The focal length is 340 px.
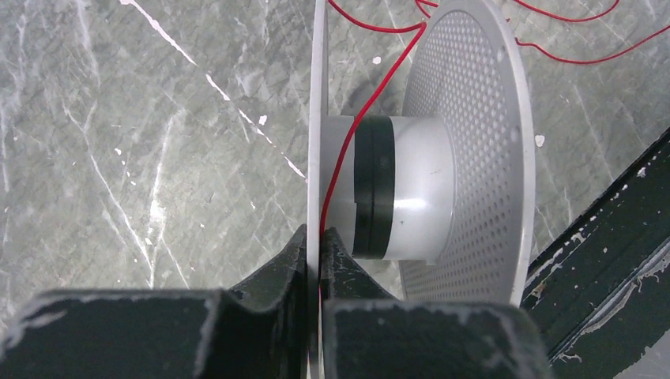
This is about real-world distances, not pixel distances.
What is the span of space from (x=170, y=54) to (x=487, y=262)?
0.987 feet

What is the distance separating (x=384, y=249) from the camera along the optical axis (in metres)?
0.168

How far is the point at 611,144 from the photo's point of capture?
11.79 inches

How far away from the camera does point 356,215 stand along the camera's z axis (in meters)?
0.159

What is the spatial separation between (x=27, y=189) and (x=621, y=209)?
20.52 inches

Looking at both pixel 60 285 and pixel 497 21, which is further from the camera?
pixel 60 285

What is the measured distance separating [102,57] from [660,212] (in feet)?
1.671

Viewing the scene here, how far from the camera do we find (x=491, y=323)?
0.107 ft

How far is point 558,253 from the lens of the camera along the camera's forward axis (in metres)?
0.298

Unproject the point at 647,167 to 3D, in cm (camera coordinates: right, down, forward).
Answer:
(27.8, -2.1, 29.9)

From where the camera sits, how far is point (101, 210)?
11.57 inches

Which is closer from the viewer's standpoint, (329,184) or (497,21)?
(497,21)

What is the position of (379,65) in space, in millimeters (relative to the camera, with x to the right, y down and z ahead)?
(40, -110, 298)

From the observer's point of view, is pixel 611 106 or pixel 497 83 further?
pixel 611 106

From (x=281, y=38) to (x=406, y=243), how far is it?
223 millimetres

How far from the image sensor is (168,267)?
0.294m

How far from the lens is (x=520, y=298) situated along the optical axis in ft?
0.347
